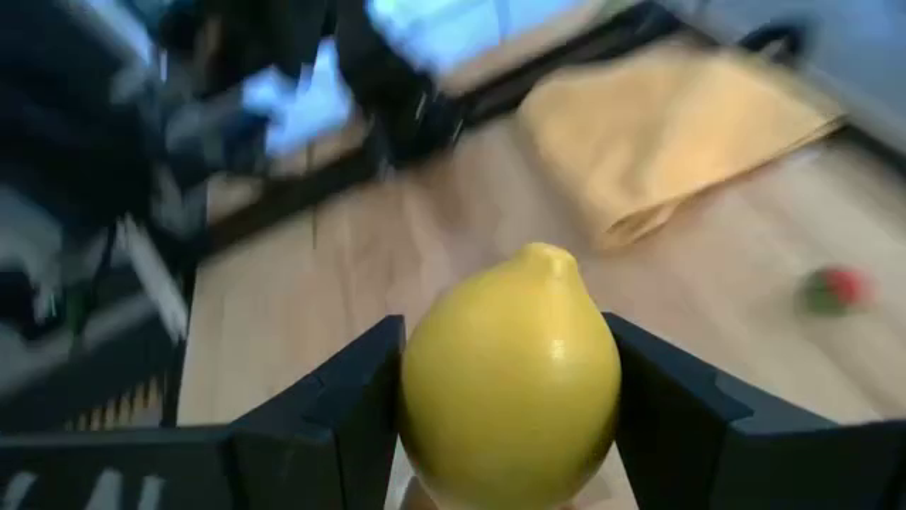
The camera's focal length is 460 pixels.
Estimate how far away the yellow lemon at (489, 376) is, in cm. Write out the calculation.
Physical span ≈ 4.0 cm
Opposite edges: (402, 376), (619, 376)
Span in pixels = 619 − 402 = 217 px
Depth = focal length × physical span ÷ span in pixels = 460 × 4.0 ÷ 217 = 8.5 cm
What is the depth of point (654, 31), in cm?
59.2
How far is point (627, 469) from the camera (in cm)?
8.9
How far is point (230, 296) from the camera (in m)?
0.582
